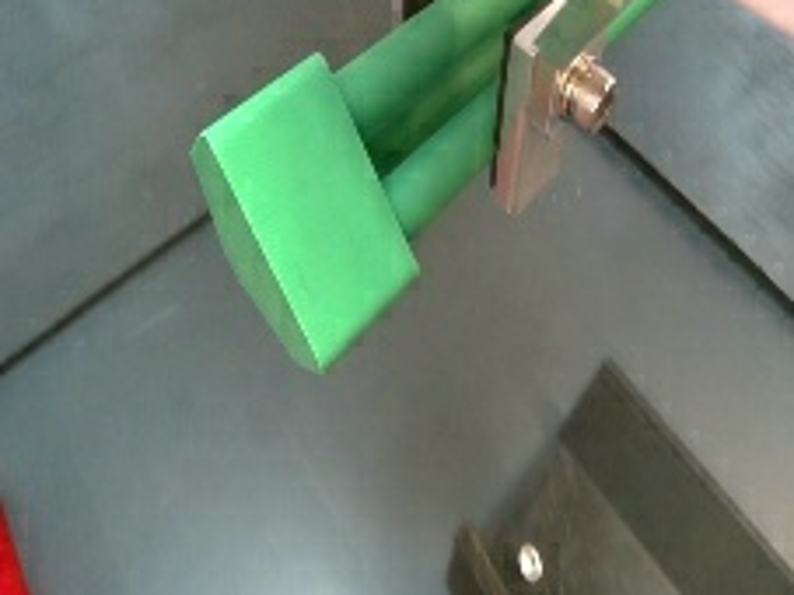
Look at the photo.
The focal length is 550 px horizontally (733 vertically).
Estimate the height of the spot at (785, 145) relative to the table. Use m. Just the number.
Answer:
0.046
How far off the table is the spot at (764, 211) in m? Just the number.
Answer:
0.026
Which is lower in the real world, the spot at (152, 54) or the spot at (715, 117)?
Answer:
spot at (715, 117)
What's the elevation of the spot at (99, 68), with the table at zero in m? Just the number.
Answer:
0.067
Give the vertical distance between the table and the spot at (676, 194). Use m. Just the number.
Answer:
0.000
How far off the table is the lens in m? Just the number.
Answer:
0.275
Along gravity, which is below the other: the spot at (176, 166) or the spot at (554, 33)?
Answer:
spot at (176, 166)
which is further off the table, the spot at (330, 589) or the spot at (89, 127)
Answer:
spot at (89, 127)
